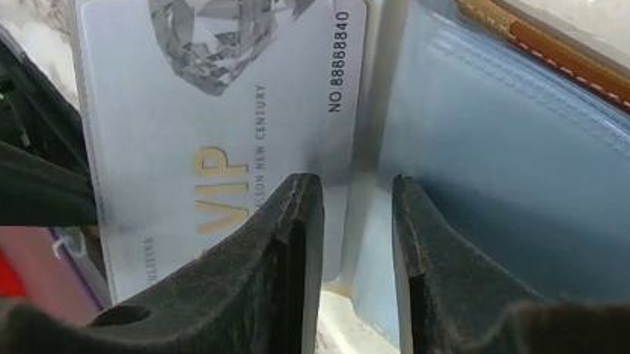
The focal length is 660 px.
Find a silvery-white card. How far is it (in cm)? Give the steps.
Location: (222, 76)
Endpoints: (89, 149), (354, 132)
Apparent size = √((354 − 89)² + (149 − 132)²) = 266 px
Physical size ≈ 5.6 cm
Distance = focal length × physical size ÷ apparent size = 660 × 5.6 ÷ 266 = 13.9 cm
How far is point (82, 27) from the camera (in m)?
0.120
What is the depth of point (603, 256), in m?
0.115
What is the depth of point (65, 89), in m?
0.343
